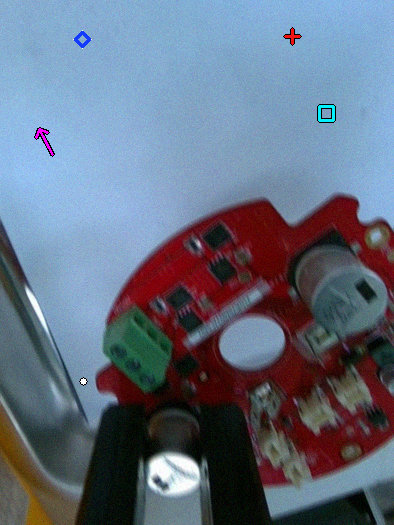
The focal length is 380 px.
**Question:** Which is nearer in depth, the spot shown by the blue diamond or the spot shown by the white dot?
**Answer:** spot shown by the blue diamond

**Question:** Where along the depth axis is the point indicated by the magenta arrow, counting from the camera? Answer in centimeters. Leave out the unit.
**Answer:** 11.9

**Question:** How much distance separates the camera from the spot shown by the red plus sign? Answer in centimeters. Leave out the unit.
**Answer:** 12.4

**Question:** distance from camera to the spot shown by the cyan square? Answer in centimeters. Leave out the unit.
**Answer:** 13.9

